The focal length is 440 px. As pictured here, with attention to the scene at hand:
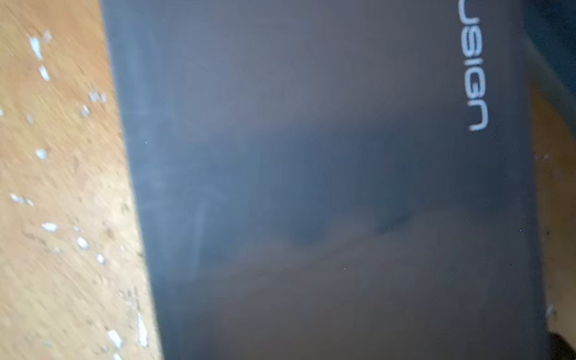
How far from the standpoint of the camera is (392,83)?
0.068 metres

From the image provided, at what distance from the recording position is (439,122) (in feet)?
0.222

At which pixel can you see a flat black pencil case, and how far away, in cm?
(324, 165), 7.2 cm

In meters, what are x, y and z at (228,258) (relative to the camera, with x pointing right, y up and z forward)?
(-0.009, -0.012, 0.077)

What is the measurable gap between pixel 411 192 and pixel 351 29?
27 mm

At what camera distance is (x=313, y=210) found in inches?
2.89

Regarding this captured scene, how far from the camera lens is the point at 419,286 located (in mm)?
73

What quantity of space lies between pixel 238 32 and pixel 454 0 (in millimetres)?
35

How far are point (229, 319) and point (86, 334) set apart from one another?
19.1 cm

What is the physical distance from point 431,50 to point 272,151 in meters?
0.030

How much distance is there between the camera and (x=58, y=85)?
24.9cm

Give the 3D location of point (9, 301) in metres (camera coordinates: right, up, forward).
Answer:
(-0.136, -0.054, 0.253)

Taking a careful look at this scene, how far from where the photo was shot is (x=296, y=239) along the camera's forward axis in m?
0.075

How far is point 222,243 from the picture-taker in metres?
0.077

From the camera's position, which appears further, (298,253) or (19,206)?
(19,206)

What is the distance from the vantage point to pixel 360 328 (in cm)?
7.6

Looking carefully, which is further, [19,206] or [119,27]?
[19,206]

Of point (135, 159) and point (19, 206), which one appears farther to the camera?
point (19, 206)
